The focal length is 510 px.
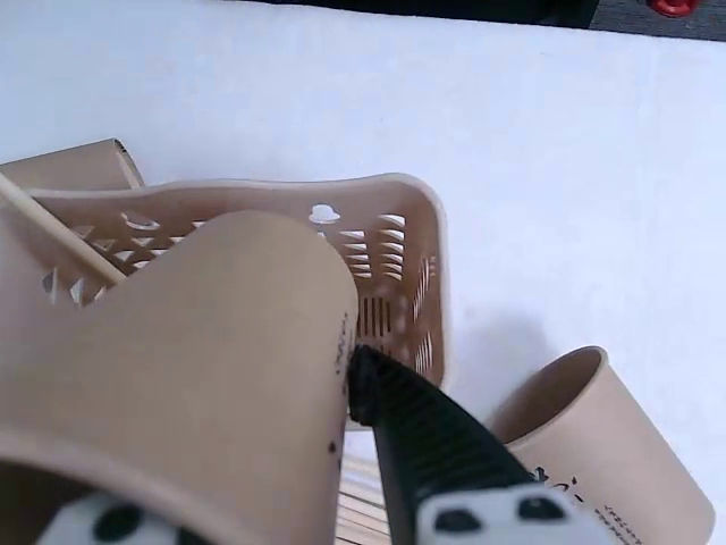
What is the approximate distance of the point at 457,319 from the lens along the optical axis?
30.5 cm

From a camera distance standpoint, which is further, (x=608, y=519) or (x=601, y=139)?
(x=601, y=139)

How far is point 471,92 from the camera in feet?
1.11

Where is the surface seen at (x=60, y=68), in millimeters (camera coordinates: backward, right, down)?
(-366, -224, -146)

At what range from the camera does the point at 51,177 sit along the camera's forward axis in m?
0.28

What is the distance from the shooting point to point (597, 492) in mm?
230

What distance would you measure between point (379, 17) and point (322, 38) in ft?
0.14

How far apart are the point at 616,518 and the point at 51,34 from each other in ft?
1.54

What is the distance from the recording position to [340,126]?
33.9 centimetres

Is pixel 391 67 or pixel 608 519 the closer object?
pixel 608 519

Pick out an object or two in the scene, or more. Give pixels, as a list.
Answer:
- cup [194,353]

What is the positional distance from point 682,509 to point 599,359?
0.239 ft

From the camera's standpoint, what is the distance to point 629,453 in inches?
8.83

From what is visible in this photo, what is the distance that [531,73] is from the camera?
1.106 feet

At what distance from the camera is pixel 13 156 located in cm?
35.4

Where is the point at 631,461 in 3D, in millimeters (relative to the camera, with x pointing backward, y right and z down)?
(-224, 112, 82)

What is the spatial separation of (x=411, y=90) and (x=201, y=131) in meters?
0.14
